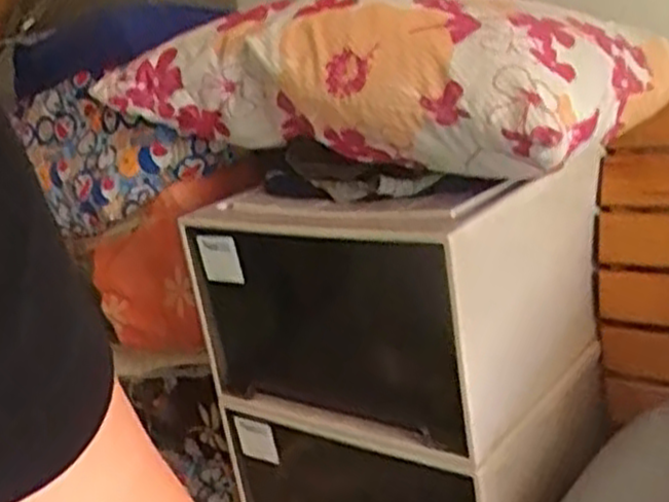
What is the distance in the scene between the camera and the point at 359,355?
1.007m

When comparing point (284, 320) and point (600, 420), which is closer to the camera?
point (284, 320)

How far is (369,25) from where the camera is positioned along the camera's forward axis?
35.13 inches

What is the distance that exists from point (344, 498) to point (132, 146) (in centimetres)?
63.3

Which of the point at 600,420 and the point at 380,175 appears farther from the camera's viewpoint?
the point at 600,420

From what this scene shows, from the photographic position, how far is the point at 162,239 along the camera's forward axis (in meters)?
1.314

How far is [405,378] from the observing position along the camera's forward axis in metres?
0.973

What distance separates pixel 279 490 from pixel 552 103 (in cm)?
71.2

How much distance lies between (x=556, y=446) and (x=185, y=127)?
2.524 feet

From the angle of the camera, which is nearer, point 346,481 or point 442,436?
point 442,436

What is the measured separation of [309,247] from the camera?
1008mm

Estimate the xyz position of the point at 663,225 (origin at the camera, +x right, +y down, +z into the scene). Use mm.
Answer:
(457, -35, 1127)

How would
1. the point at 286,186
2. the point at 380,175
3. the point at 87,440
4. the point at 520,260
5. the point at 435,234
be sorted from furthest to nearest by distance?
1. the point at 520,260
2. the point at 286,186
3. the point at 380,175
4. the point at 435,234
5. the point at 87,440

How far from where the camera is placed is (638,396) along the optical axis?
3.959 ft

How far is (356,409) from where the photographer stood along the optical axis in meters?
1.025

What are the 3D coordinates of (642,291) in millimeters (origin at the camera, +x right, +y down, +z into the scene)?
(434, 57, 1144)

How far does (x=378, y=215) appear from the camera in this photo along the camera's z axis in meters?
0.978

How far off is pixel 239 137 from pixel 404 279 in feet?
1.077

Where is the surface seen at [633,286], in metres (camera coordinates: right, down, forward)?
(0.423, 0.050, 1.149)

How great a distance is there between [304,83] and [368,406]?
402 mm

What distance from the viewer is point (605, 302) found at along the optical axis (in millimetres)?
1182

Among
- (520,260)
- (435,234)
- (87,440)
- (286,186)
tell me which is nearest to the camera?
(87,440)

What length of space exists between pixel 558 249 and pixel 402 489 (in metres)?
0.428
